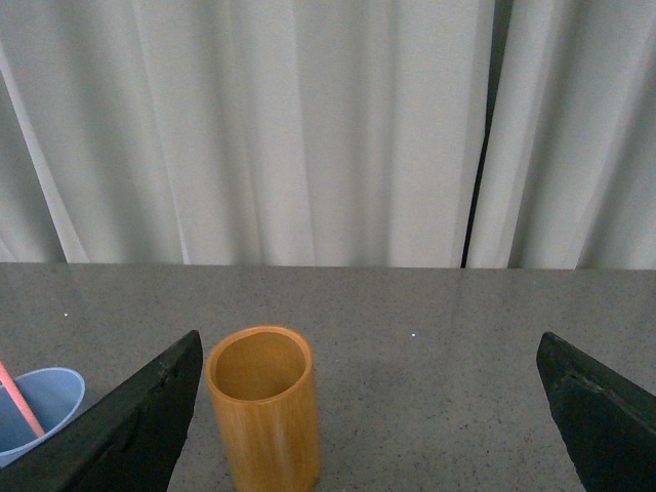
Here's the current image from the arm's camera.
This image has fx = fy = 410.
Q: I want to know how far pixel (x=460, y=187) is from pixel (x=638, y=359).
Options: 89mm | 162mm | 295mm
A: 295mm
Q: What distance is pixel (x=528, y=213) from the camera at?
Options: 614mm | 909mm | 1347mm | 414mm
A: 614mm
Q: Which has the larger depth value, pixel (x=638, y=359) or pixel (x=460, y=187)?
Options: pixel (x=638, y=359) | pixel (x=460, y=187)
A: pixel (x=460, y=187)
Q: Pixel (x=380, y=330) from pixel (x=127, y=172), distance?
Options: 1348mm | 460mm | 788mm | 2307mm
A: 460mm
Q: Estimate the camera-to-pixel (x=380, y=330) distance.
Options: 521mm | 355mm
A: 521mm
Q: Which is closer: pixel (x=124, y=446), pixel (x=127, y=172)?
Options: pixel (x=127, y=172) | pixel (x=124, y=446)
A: pixel (x=124, y=446)
